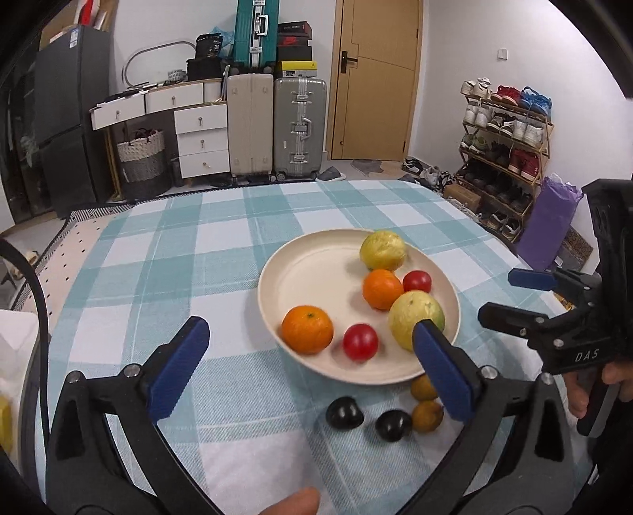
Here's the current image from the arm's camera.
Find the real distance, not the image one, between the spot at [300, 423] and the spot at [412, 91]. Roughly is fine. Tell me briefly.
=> 2.7 meters or so.
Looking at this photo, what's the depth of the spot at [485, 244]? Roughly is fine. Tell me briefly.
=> 0.4 meters or so.
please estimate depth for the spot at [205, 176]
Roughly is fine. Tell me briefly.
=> Somewhere near 1.8 meters.
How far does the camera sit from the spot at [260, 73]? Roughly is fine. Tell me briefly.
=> It's 1.4 meters away.
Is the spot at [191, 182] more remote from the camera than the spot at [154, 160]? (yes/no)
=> yes
